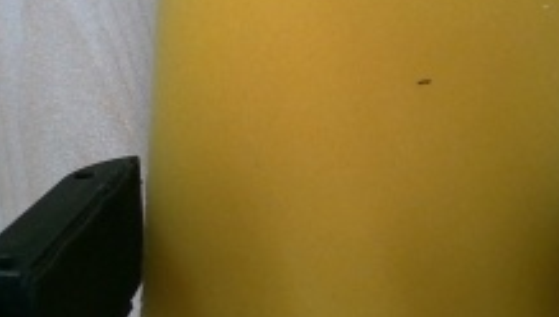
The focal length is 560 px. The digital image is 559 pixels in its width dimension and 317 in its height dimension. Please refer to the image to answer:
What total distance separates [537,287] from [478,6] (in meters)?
0.04

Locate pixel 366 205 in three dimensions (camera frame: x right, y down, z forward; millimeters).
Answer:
(11, 6, 71)

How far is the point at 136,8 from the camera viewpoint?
0.400ft

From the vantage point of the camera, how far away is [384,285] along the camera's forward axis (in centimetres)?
7.2

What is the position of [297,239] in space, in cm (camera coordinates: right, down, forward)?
(0.2, 1.0, 7.2)

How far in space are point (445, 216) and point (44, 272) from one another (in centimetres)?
4.9

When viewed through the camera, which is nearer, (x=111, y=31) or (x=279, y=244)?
(x=279, y=244)

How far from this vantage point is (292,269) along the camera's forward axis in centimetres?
7.2

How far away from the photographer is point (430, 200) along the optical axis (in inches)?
2.79

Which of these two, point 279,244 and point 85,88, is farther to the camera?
point 85,88

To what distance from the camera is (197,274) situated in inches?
2.81

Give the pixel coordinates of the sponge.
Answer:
(373,157)

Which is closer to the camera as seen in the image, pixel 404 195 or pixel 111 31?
pixel 404 195

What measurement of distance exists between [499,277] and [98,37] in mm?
95

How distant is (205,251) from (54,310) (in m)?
0.02

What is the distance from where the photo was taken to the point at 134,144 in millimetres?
122

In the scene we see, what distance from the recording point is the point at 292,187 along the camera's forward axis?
0.233ft

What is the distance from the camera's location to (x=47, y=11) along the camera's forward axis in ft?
0.40
